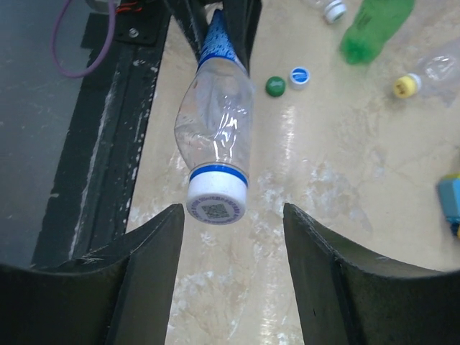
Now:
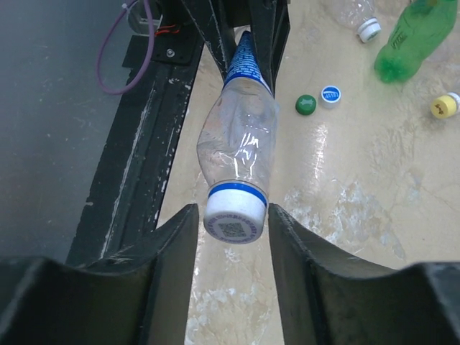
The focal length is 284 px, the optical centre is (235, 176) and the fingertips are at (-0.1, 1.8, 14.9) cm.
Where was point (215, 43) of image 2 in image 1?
[187, 22]
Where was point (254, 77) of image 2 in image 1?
[229, 58]
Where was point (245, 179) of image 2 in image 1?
[225, 161]
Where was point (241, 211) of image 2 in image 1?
[224, 192]
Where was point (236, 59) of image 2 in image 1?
[209, 38]
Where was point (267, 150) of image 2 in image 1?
[245, 131]
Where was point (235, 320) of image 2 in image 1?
[214, 301]
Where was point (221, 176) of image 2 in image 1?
[201, 159]
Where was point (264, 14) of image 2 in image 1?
out of view
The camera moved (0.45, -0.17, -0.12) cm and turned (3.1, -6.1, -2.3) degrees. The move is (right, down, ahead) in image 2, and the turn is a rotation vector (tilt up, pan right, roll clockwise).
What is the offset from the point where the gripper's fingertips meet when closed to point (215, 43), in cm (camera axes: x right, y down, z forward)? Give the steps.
In image 1: (187, 22)
Lens distortion: small
Corrected for the turn = (187, 22) rotated by (-3.1, 6.1, 2.3) degrees = (224, 42)
Parallax in x = 224 - 215 = 9 px, too small to triangulate
Estimated depth ≈ 19.4 cm
Right of the camera = (x - centre x) * depth / focal length = (215 - 235) * 19.4 / 284 = -1.4 cm
Down from the camera = (y - centre y) * depth / focal length = (43 - 176) * 19.4 / 284 = -9.1 cm
Offset = (right, down, depth) - fingertips = (-1.4, -9.1, 19.4) - (-0.1, 1.8, 14.9) = (-1.3, -10.9, 4.5) cm
Between the fingers? no
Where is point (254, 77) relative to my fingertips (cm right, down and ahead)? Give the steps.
In image 1: (229, 58)
Lens distortion: small
Corrected for the turn = (229, 58) rotated by (-3.1, 6.1, 2.3) degrees = (263, 76)
Parallax in x = 263 - 254 = 9 px, too small to triangulate
Estimated depth ≈ 17.8 cm
Right of the camera = (x - centre x) * depth / focal length = (254 - 235) * 17.8 / 284 = 1.2 cm
Down from the camera = (y - centre y) * depth / focal length = (77 - 176) * 17.8 / 284 = -6.2 cm
Offset = (right, down, depth) - fingertips = (1.2, -6.2, 17.8) - (-0.1, 1.8, 14.9) = (1.3, -8.0, 2.9) cm
Between the fingers? no
